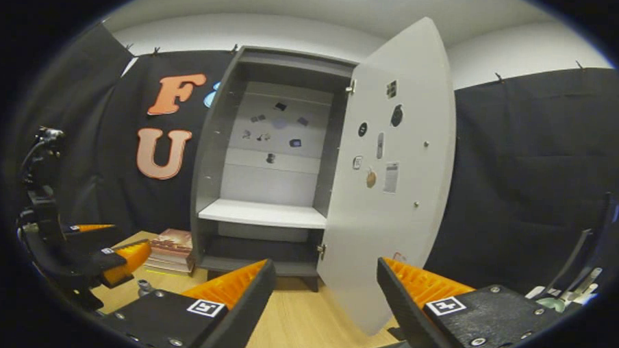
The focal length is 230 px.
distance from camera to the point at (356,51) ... 173 cm.
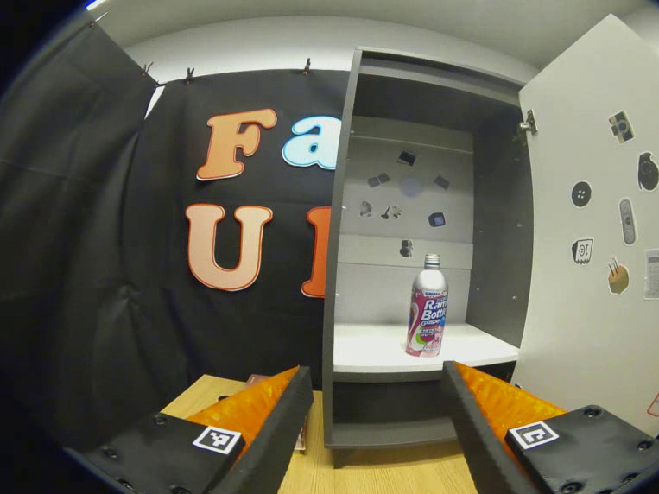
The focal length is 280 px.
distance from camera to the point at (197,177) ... 89 cm.
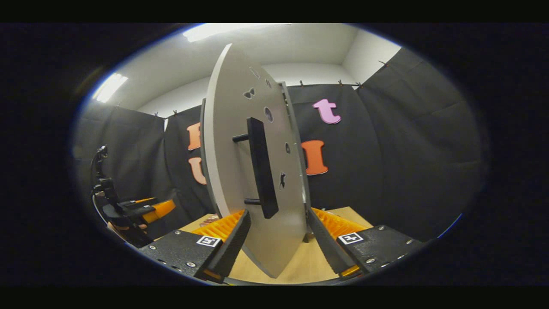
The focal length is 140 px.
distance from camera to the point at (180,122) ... 111 cm.
